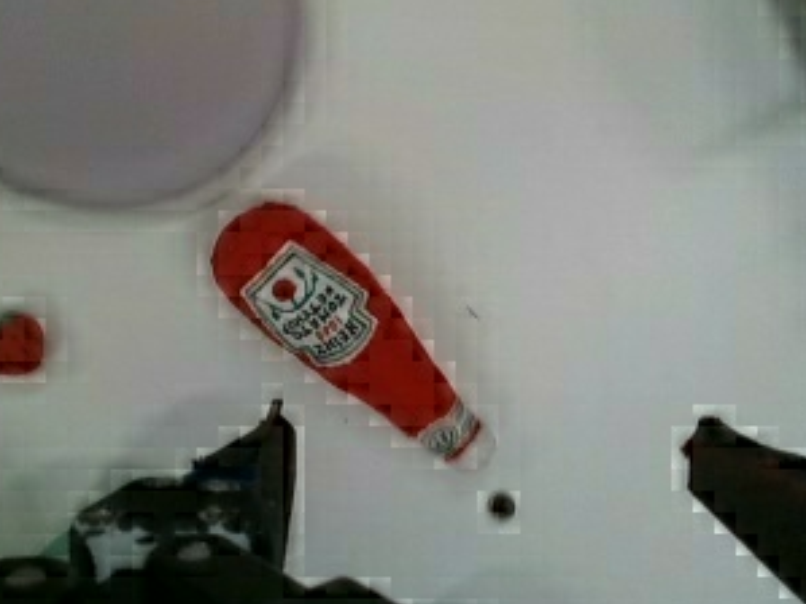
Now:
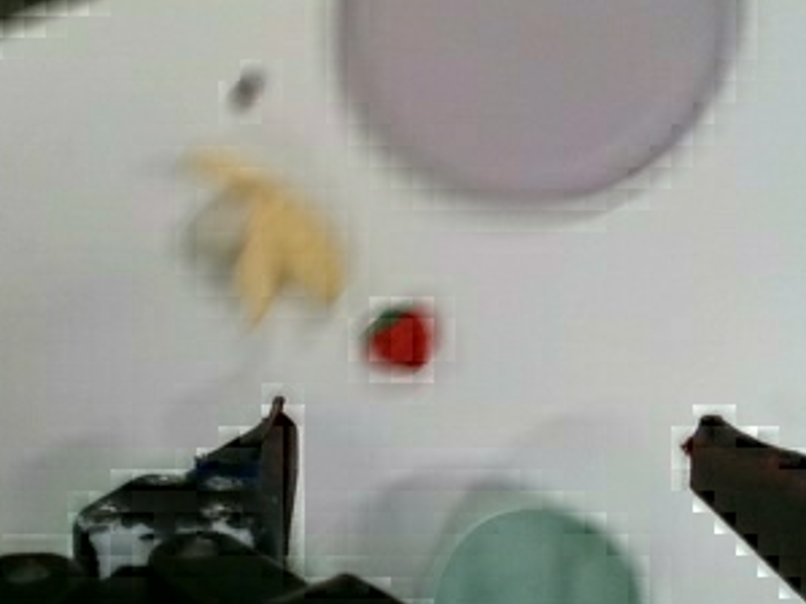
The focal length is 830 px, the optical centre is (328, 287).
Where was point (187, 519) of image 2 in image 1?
on the gripper
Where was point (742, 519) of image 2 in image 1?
on the gripper
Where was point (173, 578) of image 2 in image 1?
on the gripper
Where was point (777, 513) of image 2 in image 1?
on the gripper
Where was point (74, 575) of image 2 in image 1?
on the gripper
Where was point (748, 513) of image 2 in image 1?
on the gripper
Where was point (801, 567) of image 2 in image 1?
on the gripper
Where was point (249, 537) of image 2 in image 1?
on the gripper
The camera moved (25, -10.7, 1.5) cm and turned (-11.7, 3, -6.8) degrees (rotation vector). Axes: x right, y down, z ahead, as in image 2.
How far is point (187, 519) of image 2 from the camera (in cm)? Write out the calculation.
Same point in image 1: it moves with the camera, so can't triangulate
Estimated depth ≈ 11.9 cm
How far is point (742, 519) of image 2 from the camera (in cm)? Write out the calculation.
Same point in image 1: it moves with the camera, so can't triangulate
Estimated depth ≈ 15.2 cm
